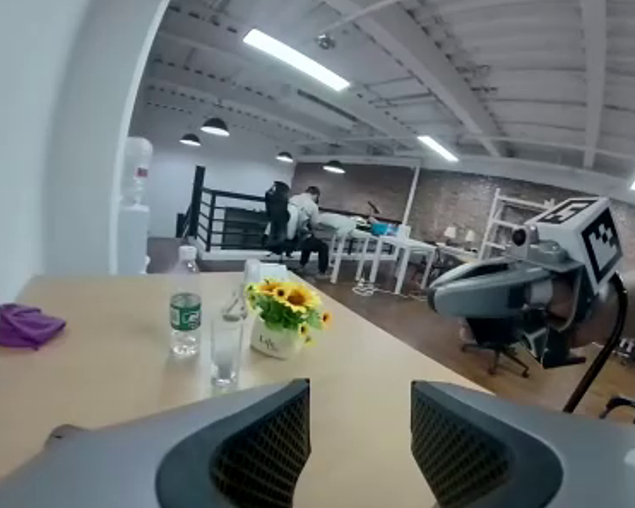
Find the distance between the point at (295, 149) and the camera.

Approx. 568 cm

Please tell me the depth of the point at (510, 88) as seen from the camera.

Approx. 225 cm

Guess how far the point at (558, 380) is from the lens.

Approx. 168 cm

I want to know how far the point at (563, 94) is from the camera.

Approx. 183 cm

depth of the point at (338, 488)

Approx. 28 cm

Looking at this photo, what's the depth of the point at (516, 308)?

Approx. 17 cm

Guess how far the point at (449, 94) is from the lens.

Approx. 247 cm

